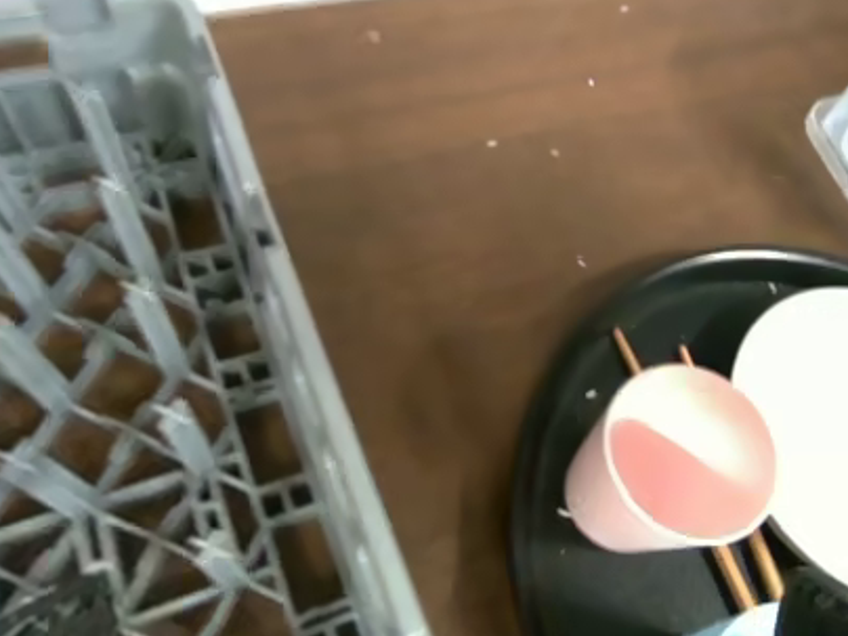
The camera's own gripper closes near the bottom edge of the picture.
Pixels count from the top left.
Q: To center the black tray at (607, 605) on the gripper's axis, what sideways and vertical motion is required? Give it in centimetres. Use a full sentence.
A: The gripper should go 7.6 cm to the right and 17.8 cm down.
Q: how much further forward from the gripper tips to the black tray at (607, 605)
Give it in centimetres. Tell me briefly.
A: 17.8 cm from the fingertips.
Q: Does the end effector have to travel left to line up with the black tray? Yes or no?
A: no
